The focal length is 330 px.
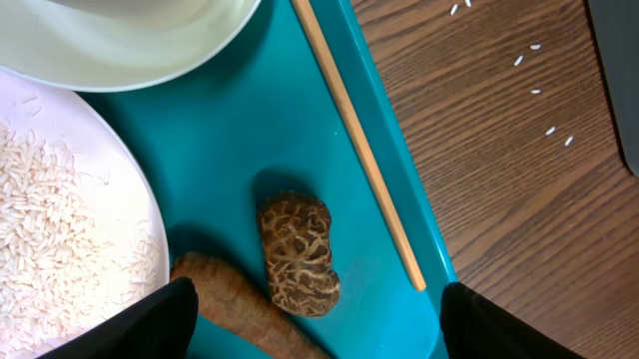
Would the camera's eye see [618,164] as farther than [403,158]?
Yes

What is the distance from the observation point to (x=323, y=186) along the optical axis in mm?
171

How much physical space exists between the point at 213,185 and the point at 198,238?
2.9 centimetres

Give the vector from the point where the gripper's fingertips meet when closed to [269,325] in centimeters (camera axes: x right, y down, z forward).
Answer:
(-2.5, 3.9, 6.5)

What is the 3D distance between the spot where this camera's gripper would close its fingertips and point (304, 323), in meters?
0.105

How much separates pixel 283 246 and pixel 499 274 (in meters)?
0.143

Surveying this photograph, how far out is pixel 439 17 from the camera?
0.534 feet

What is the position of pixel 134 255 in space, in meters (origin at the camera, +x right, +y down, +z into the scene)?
(-0.089, 0.036, 0.154)

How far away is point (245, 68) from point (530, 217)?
0.185 m

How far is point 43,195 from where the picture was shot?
5.76 inches

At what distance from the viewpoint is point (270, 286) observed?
6.19 inches

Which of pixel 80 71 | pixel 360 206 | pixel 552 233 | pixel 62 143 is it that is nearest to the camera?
pixel 80 71

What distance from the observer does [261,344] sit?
0.532 feet

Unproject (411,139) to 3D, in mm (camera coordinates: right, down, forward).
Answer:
(49, -22, 174)

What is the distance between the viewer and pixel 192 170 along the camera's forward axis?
159 mm

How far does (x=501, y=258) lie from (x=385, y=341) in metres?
0.088

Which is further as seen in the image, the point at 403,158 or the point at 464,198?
the point at 464,198

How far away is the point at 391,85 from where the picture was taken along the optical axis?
0.548ft

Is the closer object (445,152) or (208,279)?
(208,279)

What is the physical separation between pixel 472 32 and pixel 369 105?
69 millimetres

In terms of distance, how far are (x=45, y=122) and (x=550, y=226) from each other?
26.9 centimetres

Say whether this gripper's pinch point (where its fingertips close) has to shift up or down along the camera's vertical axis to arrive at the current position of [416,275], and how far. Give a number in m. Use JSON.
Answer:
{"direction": "down", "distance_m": 0.021}

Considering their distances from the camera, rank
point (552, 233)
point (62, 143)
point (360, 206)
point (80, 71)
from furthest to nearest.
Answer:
point (552, 233) > point (360, 206) > point (62, 143) > point (80, 71)

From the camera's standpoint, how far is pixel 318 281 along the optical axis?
0.154 m

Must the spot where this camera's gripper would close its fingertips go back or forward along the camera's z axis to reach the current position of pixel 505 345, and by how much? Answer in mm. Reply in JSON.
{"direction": "back", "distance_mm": 31}

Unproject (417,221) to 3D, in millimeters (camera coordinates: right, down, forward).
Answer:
(51, 22, 171)

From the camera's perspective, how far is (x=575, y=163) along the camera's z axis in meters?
0.191
